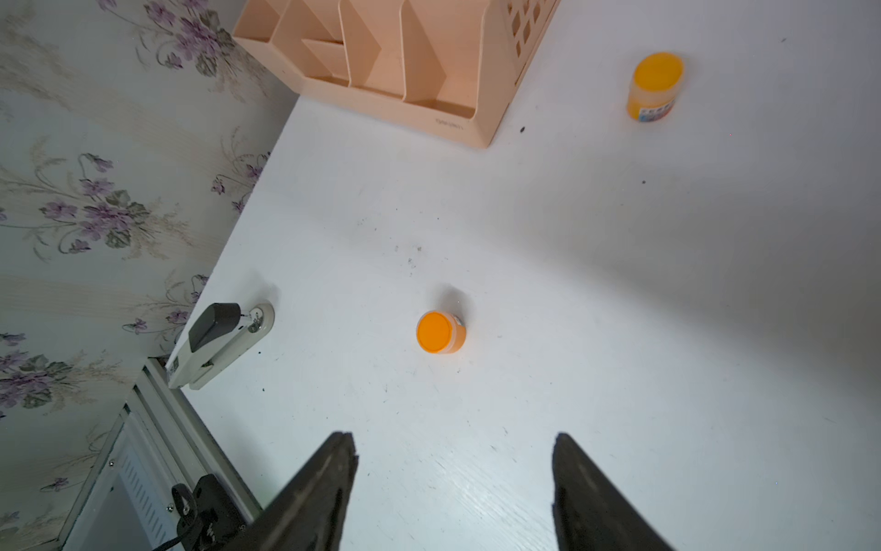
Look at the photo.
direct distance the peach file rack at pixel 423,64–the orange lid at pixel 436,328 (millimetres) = 237
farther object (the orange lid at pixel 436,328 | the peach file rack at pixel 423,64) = peach file rack
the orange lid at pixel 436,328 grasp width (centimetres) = 3
